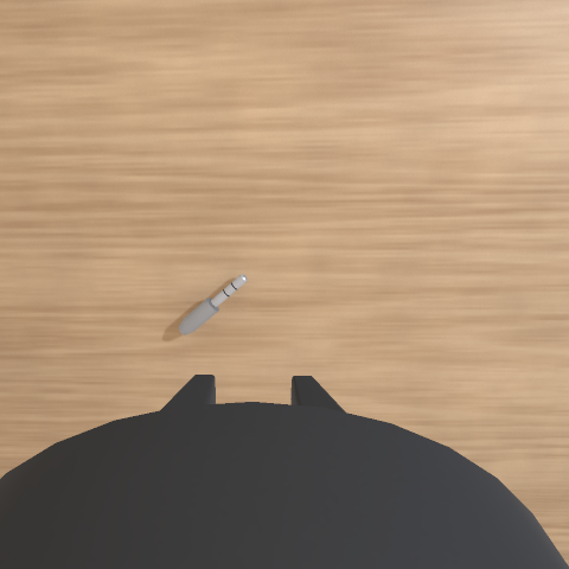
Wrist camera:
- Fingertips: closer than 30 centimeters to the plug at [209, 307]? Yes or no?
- yes
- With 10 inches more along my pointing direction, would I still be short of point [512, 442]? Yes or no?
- no
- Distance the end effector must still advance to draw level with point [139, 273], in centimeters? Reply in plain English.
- The approach-axis offset between the TCP and point [139, 273] is 18.3 centimeters.
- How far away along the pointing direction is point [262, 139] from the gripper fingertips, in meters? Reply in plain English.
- Counting only the direction the gripper points, point [262, 139] is ahead of the jaw tips by 0.182 meters.
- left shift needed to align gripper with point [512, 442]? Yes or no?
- no
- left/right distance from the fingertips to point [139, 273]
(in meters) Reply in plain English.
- The left-right offset of point [139, 273] with respect to the end effector is 0.080 meters left.
